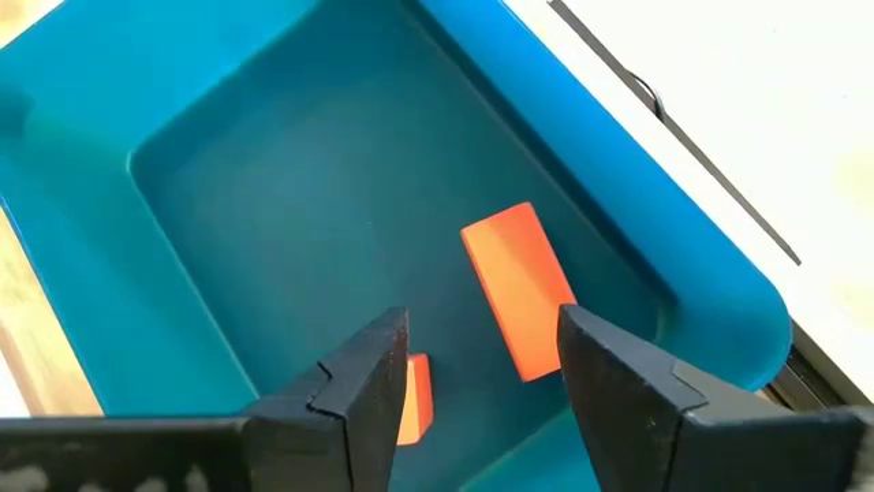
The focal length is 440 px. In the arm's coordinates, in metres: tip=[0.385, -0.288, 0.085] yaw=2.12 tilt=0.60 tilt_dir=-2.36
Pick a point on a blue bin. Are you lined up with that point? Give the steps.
Blue bin: at (262, 148)
Going straight down, the gripper lands at: (499, 334)
Gap right in the picture ≈ -0.116 m
Gap up in the picture ≈ 0.092 m
Picture right, in the arm's axes = (cos(yaw), sin(yaw)) = (cos(2.12), sin(2.12)) = (-0.522, 0.853)
Picture up, in the arm's axes = (-sin(yaw), cos(yaw)) = (-0.853, -0.522)
Move = gap right * picture right + gap up * picture up = -0.116 * (-0.522, 0.853) + 0.092 * (-0.853, -0.522) = (-0.018, -0.147) m
New position = tip + move = (0.385, -0.288) + (-0.018, -0.147) = (0.367, -0.435) m
Length of the move = sqrt((-0.018)^2 + (-0.147)^2) = 0.148 m
Lined up (within 0.02 m)? 0.148 >= 0.02, so no
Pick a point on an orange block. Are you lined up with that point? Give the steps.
Orange block: at (520, 274)
Going straight down, the gripper lands at: (499, 334)
Gap right in the picture ≈ 0.009 m
Gap up in the picture ≈ 0.021 m
Picture right, in the arm's axes = (cos(yaw), sin(yaw)) = (cos(2.12), sin(2.12)) = (-0.522, 0.853)
Picture up, in the arm's axes = (-sin(yaw), cos(yaw)) = (-0.853, -0.522)
Move = gap right * picture right + gap up * picture up = 0.009 * (-0.522, 0.853) + 0.021 * (-0.853, -0.522) = (-0.023, -0.003) m
New position = tip + move = (0.385, -0.288) + (-0.023, -0.003) = (0.362, -0.291) m
Length of the move = sqrt((-0.023)^2 + (-0.003)^2) = 0.023 m
Lined up (within 0.02 m)? 0.023 >= 0.02, so no
